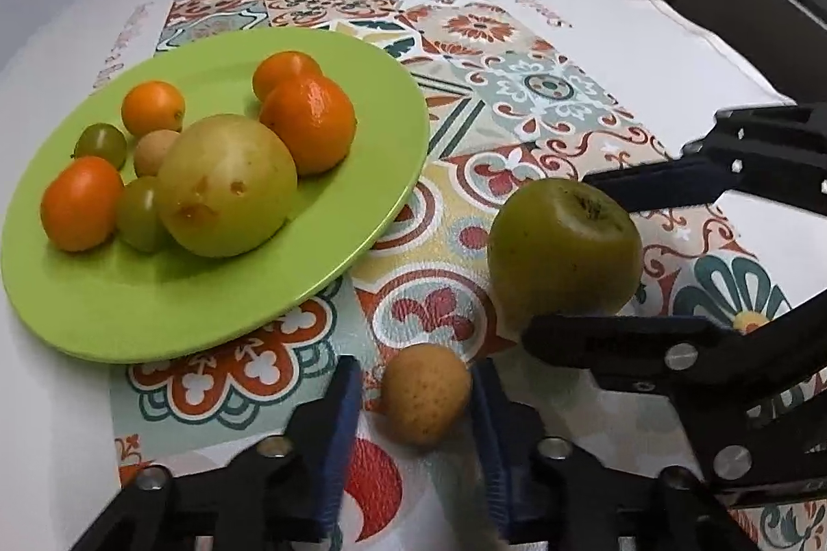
Prompt: The green plate at column 99, row 297 is the destination. Which way should the mandarin be pushed: left or right?
(A) left
(B) right
Response: A

Prompt: For the green plate at column 99, row 297 to end up at the small brown fruit at column 426, row 393, does it shift right or left?
(A) right
(B) left
Response: A

Prompt: Quick check: is the small brown fruit at column 426, row 393 more than 0.01 m wide?
(A) Yes
(B) No
Response: A

Prompt: Toward the green plate at column 99, row 297 in the image: is the mandarin moved up or down?
(A) down
(B) up
Response: A

